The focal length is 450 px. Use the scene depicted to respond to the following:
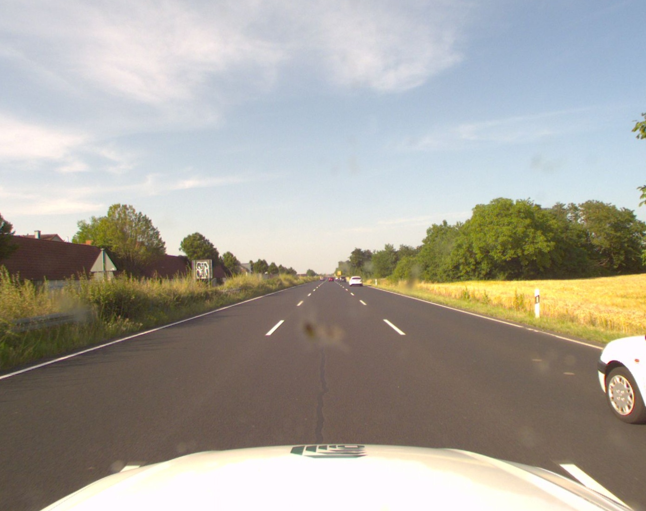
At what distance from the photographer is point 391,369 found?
7.19 metres

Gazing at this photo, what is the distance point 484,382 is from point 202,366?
4.55 m

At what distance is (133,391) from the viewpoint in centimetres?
603

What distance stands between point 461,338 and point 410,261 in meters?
66.3

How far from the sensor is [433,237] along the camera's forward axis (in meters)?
78.5

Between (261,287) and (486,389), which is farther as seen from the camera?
(261,287)

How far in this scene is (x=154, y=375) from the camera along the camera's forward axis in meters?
7.02

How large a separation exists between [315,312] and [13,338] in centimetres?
1152

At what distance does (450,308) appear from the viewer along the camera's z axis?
19.9 meters

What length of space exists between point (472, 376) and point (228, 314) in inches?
515

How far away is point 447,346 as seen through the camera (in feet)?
30.8

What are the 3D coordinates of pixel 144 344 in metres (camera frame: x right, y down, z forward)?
(-4.15, 2.06, 10.45)

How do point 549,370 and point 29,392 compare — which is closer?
point 29,392

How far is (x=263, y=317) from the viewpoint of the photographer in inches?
653

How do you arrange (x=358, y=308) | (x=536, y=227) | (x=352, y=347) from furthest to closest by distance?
(x=536, y=227) > (x=358, y=308) > (x=352, y=347)

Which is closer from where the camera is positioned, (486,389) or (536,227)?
(486,389)

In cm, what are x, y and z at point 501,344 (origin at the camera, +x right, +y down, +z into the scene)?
(381, 188, 961)

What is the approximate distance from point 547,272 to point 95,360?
63.6 meters

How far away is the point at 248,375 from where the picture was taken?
689cm

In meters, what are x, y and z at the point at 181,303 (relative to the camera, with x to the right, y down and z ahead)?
(-5.93, 2.03, 18.97)

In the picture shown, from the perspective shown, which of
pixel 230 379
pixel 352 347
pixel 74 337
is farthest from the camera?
pixel 74 337

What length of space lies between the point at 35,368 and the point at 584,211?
78463 millimetres

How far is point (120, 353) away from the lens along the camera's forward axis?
914 cm
